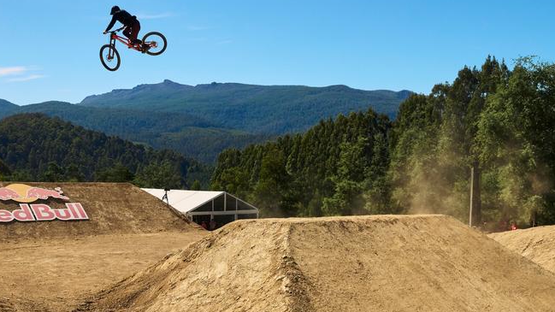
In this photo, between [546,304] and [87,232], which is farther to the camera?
[87,232]

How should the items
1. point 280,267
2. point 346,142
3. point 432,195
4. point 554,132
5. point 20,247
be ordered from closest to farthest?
1. point 280,267
2. point 20,247
3. point 554,132
4. point 432,195
5. point 346,142

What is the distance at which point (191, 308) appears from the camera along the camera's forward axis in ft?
47.8

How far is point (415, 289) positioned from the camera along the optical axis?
14.2 metres

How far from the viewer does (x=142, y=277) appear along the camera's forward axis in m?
18.3

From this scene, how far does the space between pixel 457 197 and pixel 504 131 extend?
10.3 meters

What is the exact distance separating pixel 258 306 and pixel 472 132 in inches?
1795

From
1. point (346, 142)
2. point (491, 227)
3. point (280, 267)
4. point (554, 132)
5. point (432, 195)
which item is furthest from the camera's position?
point (346, 142)

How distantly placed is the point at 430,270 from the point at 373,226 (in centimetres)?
191

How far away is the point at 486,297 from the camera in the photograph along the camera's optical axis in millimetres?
14891

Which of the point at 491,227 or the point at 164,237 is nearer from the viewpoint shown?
the point at 164,237

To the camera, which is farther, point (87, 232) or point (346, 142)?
point (346, 142)

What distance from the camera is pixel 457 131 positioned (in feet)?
185

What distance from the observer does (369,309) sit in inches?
513

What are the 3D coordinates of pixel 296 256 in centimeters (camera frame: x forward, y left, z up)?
(1422, -43, -224)

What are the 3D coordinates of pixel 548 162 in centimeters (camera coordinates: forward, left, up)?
(3894, -1670, -43)

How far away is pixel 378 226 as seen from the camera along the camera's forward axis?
1646cm

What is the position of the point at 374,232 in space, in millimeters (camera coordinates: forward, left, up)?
(16072, -2461, -1941)

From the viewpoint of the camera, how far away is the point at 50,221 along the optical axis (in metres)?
30.9

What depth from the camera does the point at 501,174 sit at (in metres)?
40.0

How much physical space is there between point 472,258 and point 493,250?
1.13 m

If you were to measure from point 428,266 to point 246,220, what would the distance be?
499 cm

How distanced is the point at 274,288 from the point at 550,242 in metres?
14.0
